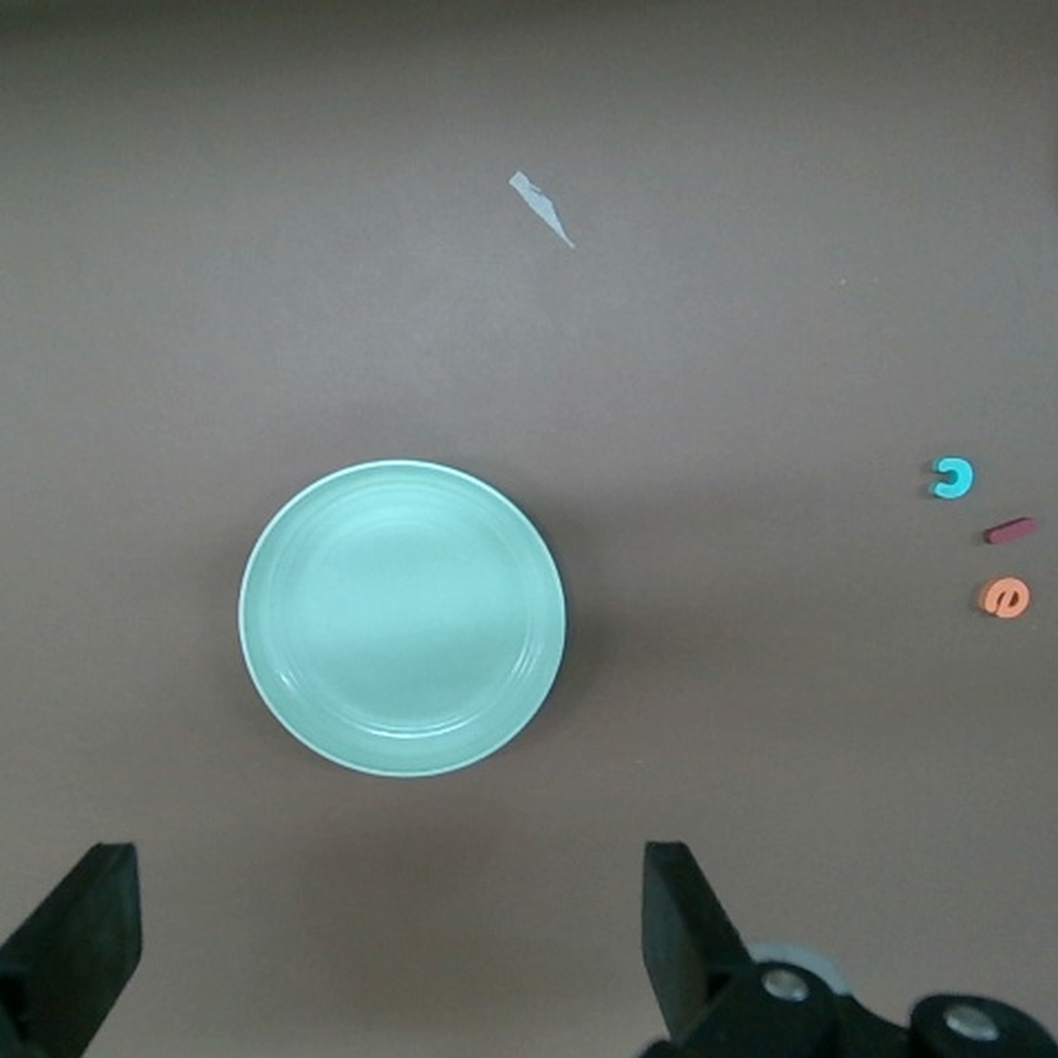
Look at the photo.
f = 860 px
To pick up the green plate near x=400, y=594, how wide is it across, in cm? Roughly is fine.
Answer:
Edge to edge, the green plate near x=400, y=594 spans 20 centimetres.
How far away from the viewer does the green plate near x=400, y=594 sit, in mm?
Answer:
The distance from the camera to the green plate near x=400, y=594 is 534 millimetres.
